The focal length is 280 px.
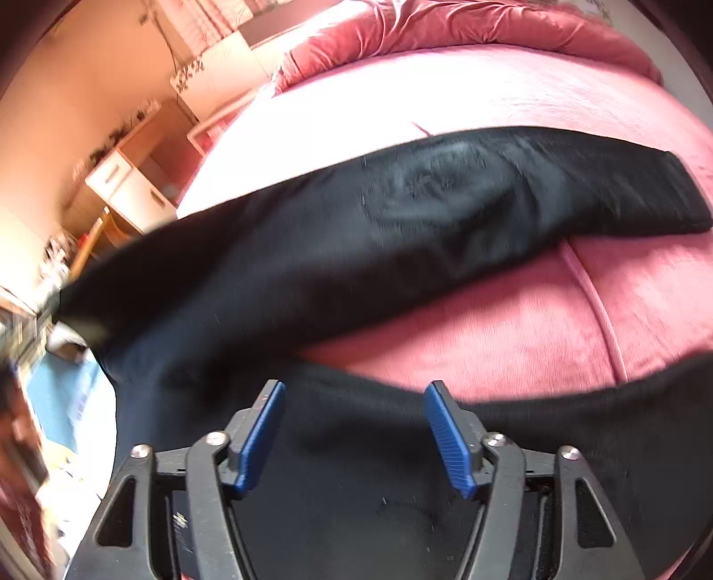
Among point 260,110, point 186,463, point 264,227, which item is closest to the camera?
point 186,463

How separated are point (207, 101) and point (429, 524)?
197.5cm

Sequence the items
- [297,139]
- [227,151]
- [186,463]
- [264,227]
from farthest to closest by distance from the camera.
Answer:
1. [227,151]
2. [297,139]
3. [264,227]
4. [186,463]

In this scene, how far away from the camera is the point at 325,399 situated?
16.8 centimetres

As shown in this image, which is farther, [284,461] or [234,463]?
[284,461]

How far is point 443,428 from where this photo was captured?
87mm

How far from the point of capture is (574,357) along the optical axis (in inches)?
5.08

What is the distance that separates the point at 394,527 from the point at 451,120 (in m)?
0.408

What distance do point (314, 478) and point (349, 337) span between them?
0.319ft

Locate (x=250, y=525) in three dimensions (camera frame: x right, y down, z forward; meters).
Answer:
(-0.077, 0.159, 0.149)

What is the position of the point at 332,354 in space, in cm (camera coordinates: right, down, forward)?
(-1.4, 2.8, 18.5)

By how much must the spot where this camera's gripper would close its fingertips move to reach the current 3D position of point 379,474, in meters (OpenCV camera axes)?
(0.014, 0.059, 0.013)

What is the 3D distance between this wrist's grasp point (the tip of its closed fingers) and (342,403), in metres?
0.041

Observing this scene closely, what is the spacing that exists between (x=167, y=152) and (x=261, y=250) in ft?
6.876

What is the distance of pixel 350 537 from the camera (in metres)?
0.130

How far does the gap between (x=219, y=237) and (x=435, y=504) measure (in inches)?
9.38

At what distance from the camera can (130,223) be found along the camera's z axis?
37.39 inches

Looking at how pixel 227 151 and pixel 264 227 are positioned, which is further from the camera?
pixel 227 151

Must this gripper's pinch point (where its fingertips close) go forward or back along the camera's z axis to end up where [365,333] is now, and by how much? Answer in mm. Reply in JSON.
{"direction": "forward", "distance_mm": 54}

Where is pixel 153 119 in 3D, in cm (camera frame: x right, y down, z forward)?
(-128.9, -124.0, 108.3)

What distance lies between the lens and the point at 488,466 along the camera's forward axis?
62 millimetres

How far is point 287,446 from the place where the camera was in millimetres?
167

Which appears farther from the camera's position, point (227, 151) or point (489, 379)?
point (227, 151)

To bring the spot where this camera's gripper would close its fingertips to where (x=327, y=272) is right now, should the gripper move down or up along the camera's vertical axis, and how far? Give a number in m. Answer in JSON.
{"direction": "up", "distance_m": 0.059}

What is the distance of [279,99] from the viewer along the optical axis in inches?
23.52

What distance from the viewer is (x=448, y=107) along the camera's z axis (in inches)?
11.41

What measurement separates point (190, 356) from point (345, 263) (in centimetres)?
13.6
